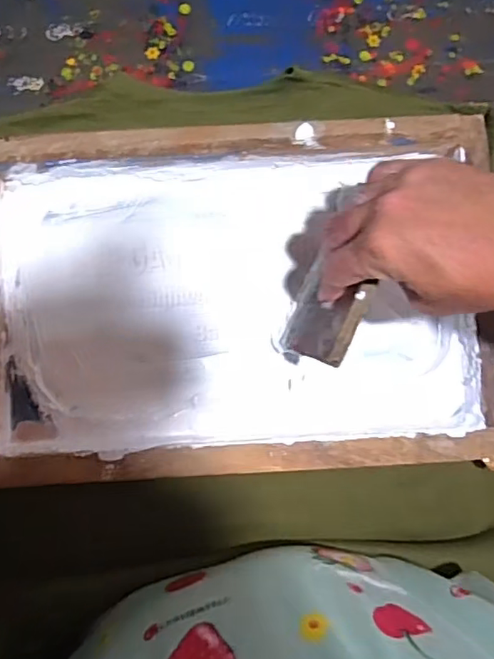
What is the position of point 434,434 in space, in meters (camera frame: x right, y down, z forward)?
(0.143, 0.079, 0.436)

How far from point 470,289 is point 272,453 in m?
0.194

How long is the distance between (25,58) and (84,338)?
0.267 m

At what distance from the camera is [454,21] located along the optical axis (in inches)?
20.16

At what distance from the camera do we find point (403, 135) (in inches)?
17.30

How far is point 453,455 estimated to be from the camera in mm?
434

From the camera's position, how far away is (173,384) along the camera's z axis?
463 mm

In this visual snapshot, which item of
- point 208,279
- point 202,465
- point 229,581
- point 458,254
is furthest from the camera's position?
point 208,279

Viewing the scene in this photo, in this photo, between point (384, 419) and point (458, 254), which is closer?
point (458, 254)

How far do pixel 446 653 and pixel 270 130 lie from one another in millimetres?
357

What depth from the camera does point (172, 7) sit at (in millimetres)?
490

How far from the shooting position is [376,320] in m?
0.473

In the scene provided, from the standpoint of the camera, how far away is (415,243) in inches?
12.13

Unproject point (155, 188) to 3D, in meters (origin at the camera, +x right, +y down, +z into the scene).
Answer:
(-0.081, -0.125, 0.475)

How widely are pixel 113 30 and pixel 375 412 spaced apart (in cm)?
41.6

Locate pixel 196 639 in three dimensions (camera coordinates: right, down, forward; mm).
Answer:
(-31, 183, 343)

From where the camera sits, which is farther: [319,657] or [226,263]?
[226,263]

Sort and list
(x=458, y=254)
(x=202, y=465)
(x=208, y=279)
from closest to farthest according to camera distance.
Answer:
(x=458, y=254) < (x=202, y=465) < (x=208, y=279)

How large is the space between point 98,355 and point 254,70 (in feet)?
0.972

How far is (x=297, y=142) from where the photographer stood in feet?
1.418

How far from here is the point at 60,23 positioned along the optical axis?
482mm

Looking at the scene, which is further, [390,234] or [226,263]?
[226,263]

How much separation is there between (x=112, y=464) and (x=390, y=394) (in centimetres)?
23.3
